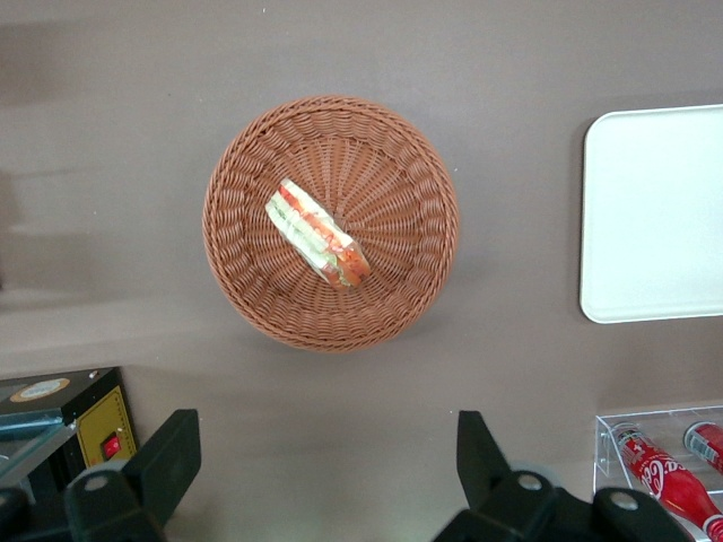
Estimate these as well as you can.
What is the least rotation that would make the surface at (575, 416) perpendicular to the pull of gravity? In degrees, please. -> 0
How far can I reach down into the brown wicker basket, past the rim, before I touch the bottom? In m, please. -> 0.043
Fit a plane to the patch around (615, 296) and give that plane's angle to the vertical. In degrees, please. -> 89
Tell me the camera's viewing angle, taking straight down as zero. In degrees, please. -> 11
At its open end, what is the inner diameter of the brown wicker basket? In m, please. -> 0.272
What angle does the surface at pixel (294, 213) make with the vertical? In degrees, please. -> 40
